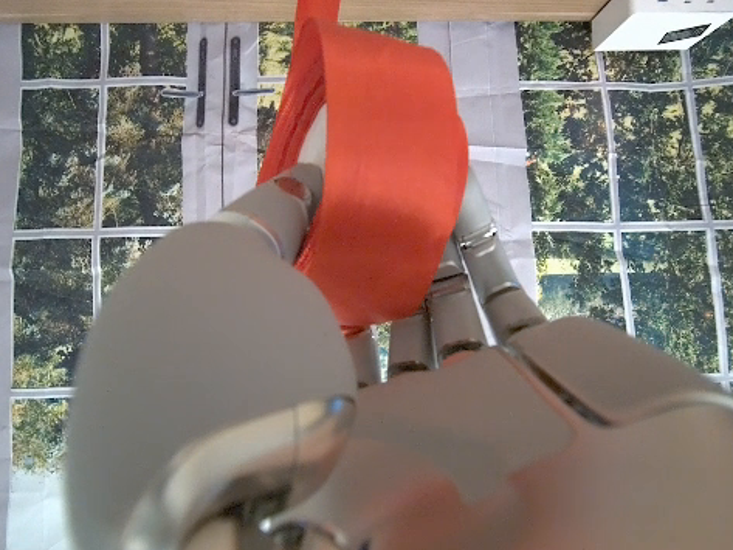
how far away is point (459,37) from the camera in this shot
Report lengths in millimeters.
Looks like 527 millimeters.
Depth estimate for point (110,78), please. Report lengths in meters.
Somewhere near 0.479 meters.
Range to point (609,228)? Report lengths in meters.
Its depth is about 0.513 meters.
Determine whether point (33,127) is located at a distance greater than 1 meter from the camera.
no
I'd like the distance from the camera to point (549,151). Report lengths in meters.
Close to 0.518 meters.
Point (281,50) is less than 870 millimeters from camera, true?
yes
